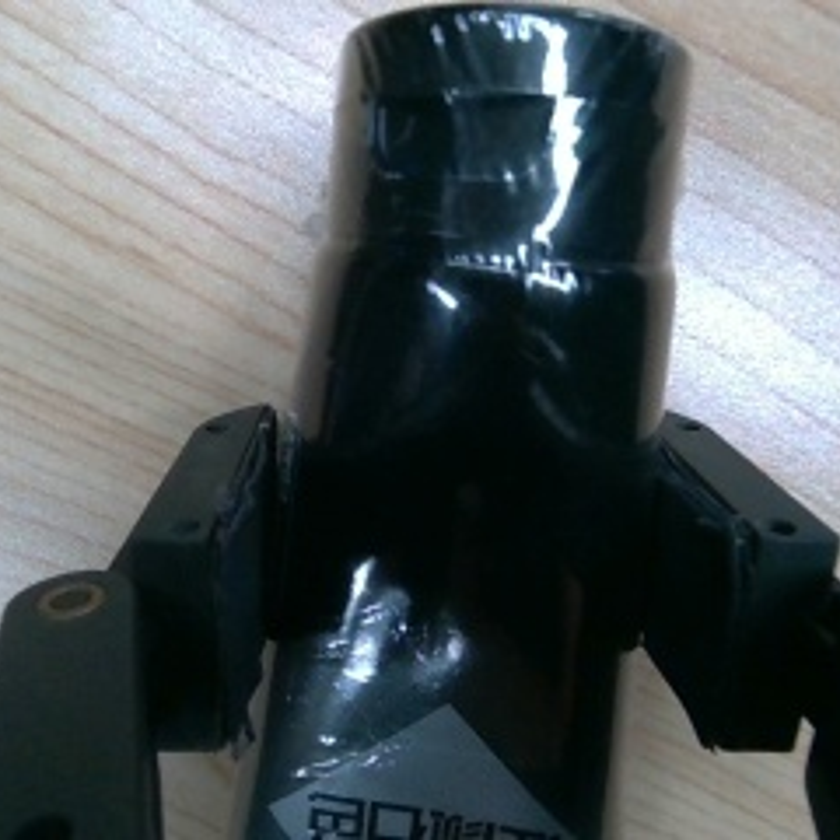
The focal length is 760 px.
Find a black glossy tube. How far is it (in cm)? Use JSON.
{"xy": [481, 376], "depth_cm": 7.1}
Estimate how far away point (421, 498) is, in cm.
7.3
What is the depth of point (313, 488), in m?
0.08
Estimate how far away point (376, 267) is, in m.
0.07
